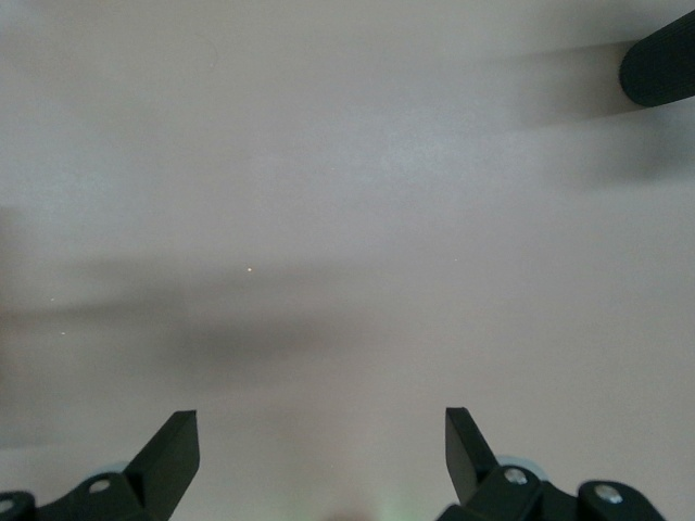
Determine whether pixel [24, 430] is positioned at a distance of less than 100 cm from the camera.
Yep.

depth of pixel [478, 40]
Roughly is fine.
Approximately 59 cm.

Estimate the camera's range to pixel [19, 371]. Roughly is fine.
Approximately 67 cm.

